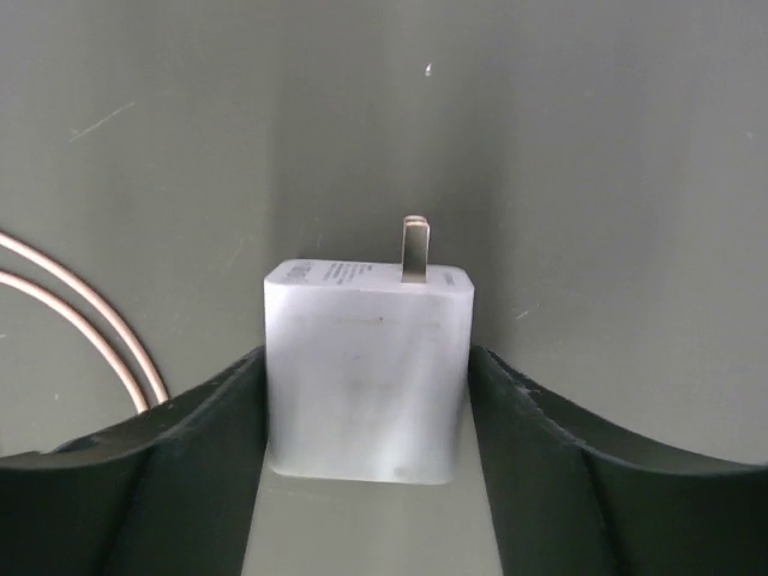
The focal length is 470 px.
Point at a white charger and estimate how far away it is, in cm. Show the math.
Location: (369, 339)
Edge pixels: (265, 349), (468, 349)
Size in the image = 468 - 265 = 203 px
Actual size ~ 5.3 cm
Distance from the camera = focal length * actual size / size in the image = 470 * 5.3 / 203 = 12.3 cm
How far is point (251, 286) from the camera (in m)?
0.149
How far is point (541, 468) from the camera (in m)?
0.085
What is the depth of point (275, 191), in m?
0.141
